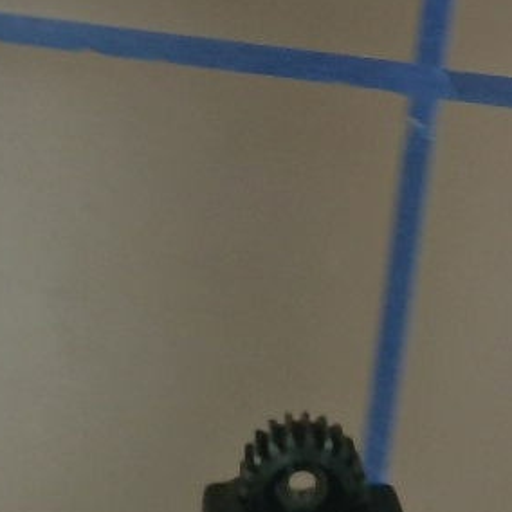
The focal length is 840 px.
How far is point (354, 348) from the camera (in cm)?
30.3
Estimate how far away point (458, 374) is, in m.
0.302
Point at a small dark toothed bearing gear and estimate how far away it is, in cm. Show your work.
Pixel: (300, 475)
Edge pixels: (244, 497), (361, 468)
Size in pixels = sqrt((361 - 244)**2 + (497 - 468)**2) = 121 px
Physical size ~ 2.2 cm
Distance from the camera = focal length * physical size / size in pixels = 840 * 2.2 / 121 = 15.3 cm
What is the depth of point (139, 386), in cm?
31.2
